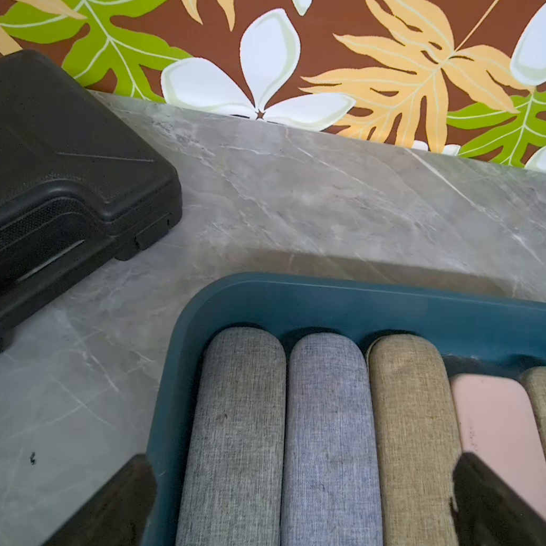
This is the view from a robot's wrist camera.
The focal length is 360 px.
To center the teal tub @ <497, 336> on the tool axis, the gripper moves 16.8 centimeters right and 9.6 centimeters down.
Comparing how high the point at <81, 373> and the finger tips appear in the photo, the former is higher.
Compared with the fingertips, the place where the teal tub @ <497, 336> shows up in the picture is higher.
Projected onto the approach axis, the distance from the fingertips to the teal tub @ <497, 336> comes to 19.0 centimeters.
